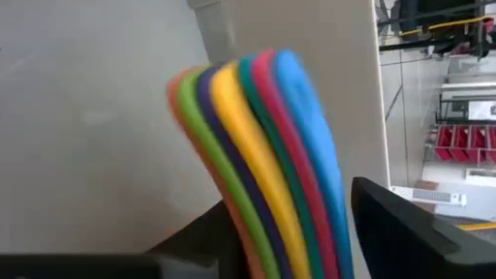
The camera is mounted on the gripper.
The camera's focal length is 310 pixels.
[request] Would translating the nested cups seen at [253, 173] in the image's +x direction increase its horizontal distance from the gripper? (yes/no)
[reply] No.
[request] quick one: in the image, would the nested cups seen at [253, 173] go down or up to get to the basket seen at [70, 106]?
[reply] Up.
[request] Which way along the image's horizontal axis does the basket seen at [70, 106] need to go to meet the nested cups seen at [253, 173]? Reply with left or right.
[reply] Right.
